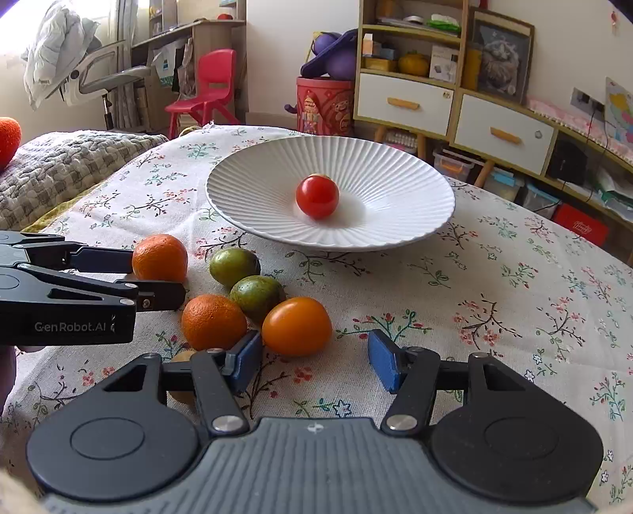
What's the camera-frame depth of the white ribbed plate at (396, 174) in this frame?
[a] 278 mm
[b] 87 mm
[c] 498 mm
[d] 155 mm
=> a
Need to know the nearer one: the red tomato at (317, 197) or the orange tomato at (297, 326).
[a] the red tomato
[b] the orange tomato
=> b
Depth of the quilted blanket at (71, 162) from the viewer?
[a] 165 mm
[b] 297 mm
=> b
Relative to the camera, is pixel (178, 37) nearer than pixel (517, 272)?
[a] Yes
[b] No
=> b
